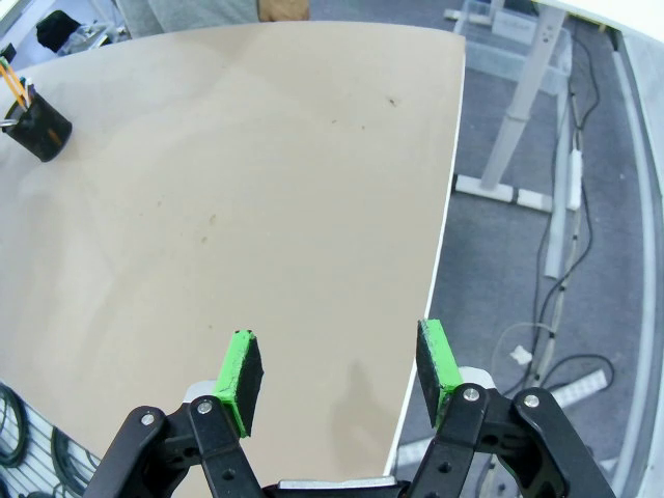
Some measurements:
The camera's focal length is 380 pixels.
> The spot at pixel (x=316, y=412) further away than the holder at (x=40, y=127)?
No.
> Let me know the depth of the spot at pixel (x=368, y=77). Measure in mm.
398 millimeters.
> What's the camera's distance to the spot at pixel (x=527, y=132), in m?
1.334 meters.
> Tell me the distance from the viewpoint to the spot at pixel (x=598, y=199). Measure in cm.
119.1 centimeters.
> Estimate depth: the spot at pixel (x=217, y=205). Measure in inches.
14.8 inches.
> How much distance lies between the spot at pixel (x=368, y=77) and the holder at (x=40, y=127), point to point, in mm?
474 millimeters.
